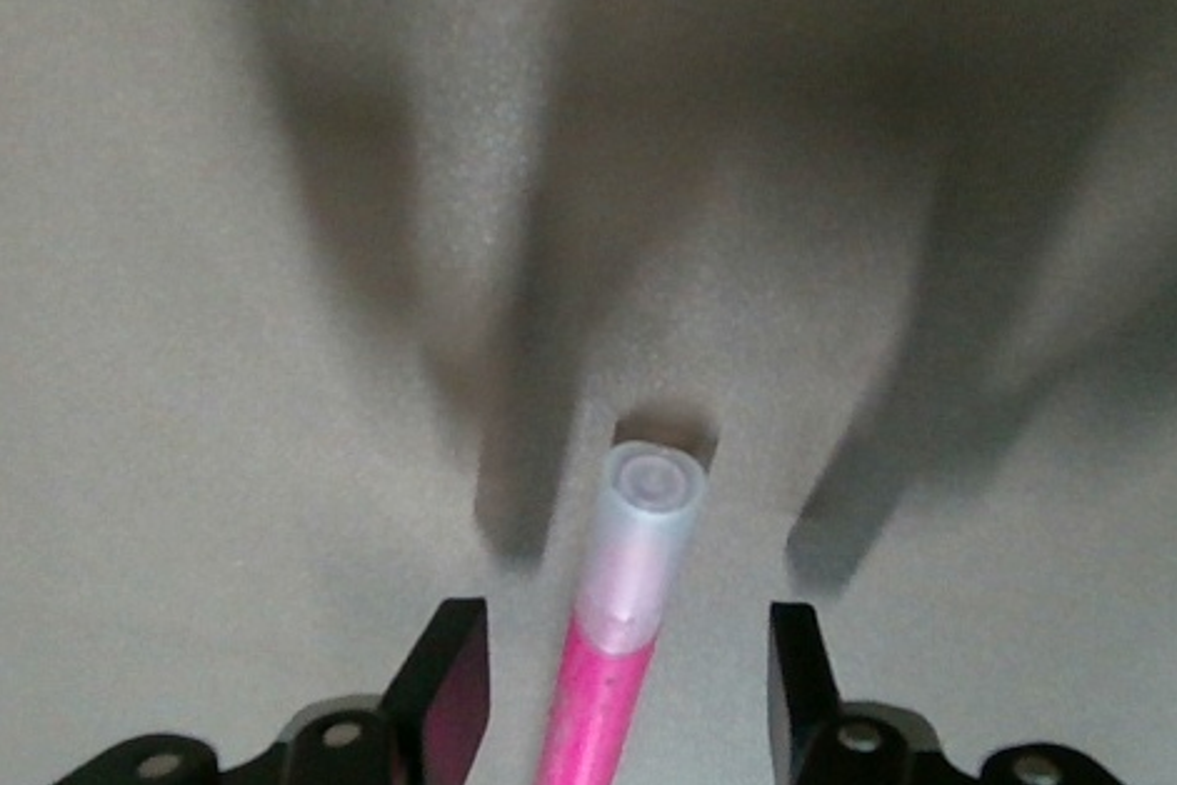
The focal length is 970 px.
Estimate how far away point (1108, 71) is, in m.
0.105
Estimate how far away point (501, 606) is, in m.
0.174
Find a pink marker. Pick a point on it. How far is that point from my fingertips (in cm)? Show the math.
Where the fingertips would meet: at (623, 692), depth ≈ 16.4 cm
Pink marker: at (653, 491), depth ≈ 13.9 cm
Ahead = object depth − fingertip depth = 13.9 − 16.4 = -2.5 cm
Right of the fingertips ≈ 0.6 cm
Down from the fingertips ≈ -3.8 cm
Distance = √(ahead² + right² + down²) = √((-2.5)² + 0.6² + (-3.8)²) = 4.6 cm
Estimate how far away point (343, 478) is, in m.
0.157
